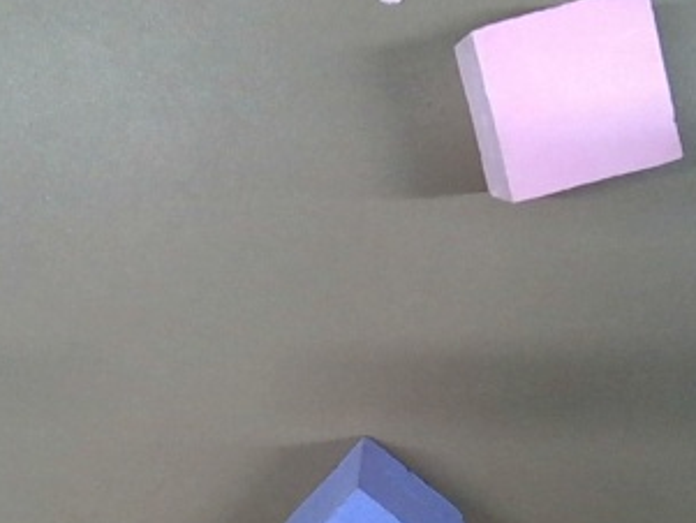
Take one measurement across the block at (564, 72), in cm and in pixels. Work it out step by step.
Physical span: about 6.0 cm
Opposite edges: (549, 11), (591, 181)
Apparent span = sqrt((591 - 549)^2 + (181 - 11)^2) = 175 px
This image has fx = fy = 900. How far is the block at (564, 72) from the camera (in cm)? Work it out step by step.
Depth = focal length * physical span / apparent span = 900 * 6.0 / 175 = 30.9 cm
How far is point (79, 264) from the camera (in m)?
0.41
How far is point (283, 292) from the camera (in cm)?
39.9
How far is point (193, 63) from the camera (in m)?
0.38
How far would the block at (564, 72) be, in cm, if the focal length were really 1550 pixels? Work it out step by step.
Depth = focal length * physical span / apparent span = 1550 * 6.0 / 175 = 53.1 cm
